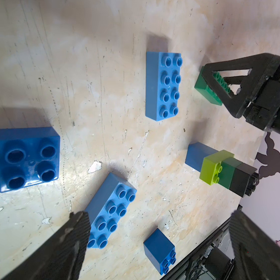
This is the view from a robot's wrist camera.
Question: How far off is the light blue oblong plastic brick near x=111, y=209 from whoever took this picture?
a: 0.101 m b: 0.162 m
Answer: b

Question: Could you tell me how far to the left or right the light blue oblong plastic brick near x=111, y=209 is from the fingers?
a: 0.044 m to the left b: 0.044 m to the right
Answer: a

